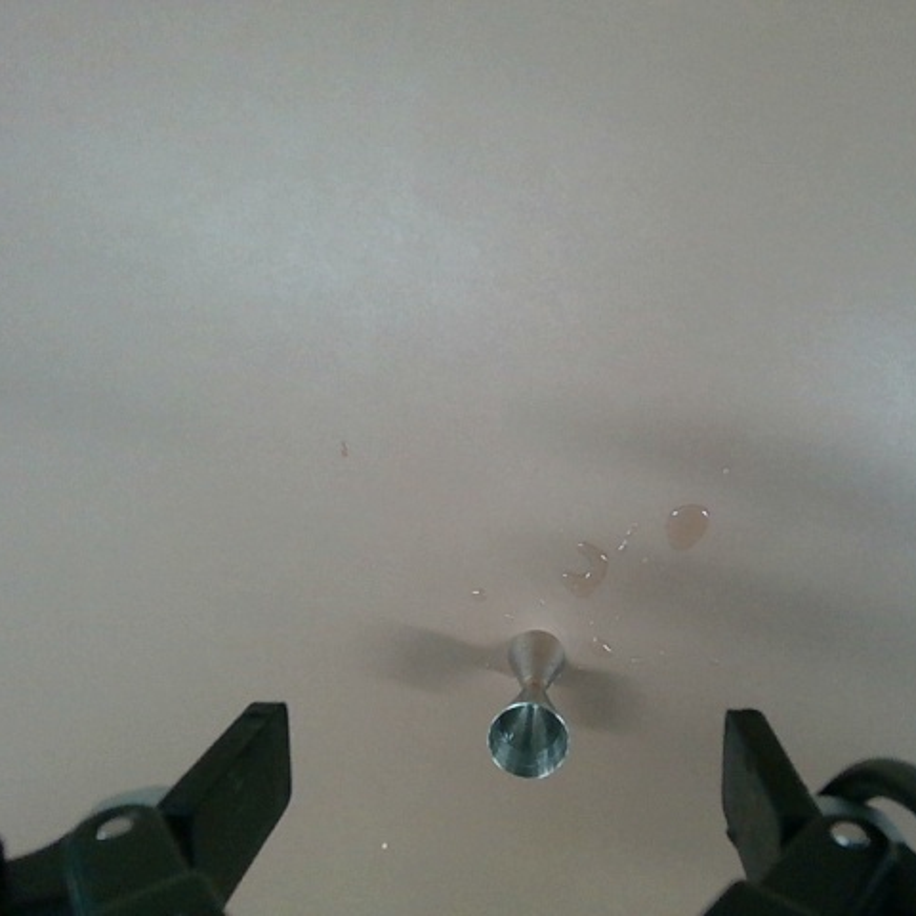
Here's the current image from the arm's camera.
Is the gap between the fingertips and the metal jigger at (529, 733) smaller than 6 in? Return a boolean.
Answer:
False
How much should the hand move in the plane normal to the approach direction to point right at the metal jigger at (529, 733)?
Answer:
Left: 0.2 in, down: 4.7 in
